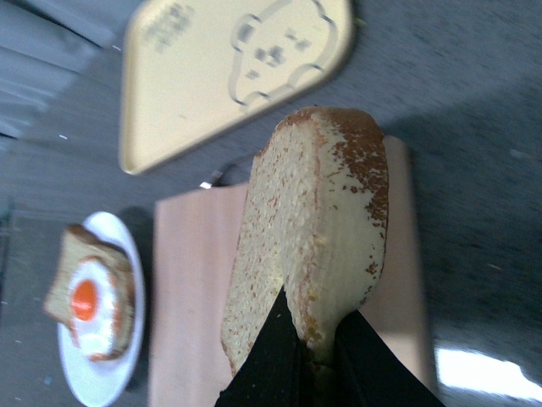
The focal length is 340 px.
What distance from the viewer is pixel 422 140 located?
7.15 inches

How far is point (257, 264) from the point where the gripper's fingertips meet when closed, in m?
0.03

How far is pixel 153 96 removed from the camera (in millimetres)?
401

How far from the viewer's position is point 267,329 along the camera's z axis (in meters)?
0.07

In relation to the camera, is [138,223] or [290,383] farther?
[138,223]

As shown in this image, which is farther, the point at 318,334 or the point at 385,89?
the point at 385,89

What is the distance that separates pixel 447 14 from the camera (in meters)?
0.18

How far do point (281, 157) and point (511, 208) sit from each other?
0.12 metres

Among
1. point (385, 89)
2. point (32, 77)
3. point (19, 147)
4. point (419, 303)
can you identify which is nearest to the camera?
point (419, 303)

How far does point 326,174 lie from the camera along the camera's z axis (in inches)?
2.90

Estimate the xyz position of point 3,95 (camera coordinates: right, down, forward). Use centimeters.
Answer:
(-53.2, -22.3, 66.5)

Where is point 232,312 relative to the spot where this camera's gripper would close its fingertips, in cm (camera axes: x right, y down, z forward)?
(-2.5, 2.3, 4.7)

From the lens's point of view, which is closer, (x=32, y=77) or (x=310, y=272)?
(x=310, y=272)

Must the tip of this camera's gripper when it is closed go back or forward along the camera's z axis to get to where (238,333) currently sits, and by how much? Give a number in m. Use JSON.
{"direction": "forward", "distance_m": 0.032}

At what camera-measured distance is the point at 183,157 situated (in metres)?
0.34

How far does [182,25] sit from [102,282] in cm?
28.9

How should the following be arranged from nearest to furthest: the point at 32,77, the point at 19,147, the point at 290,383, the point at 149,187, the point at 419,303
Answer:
the point at 290,383 → the point at 419,303 → the point at 149,187 → the point at 32,77 → the point at 19,147

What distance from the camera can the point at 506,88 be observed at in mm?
160

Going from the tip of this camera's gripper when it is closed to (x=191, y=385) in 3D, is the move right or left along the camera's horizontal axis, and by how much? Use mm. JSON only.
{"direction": "left", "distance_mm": 70}

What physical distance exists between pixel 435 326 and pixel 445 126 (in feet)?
0.33

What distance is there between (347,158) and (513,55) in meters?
0.14

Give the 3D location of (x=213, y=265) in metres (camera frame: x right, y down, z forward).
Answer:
(-0.044, 0.045, 0.261)

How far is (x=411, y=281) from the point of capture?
0.16 meters

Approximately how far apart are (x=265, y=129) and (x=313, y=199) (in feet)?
0.66

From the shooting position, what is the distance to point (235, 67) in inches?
11.66

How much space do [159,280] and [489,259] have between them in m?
0.26

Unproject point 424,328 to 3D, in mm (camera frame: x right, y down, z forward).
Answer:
(72, 57, 157)
